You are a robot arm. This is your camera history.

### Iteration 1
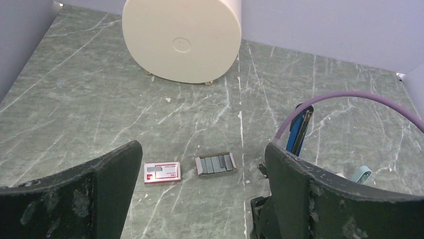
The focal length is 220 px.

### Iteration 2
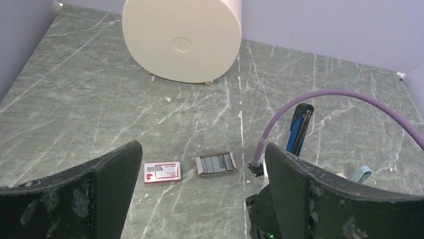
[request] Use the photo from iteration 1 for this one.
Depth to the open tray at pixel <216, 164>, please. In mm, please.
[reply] 453

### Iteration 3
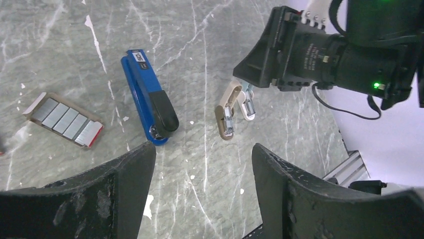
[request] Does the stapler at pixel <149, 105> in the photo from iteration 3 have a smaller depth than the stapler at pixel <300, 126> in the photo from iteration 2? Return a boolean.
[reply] true
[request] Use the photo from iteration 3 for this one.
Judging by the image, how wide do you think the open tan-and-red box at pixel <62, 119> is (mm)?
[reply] 46
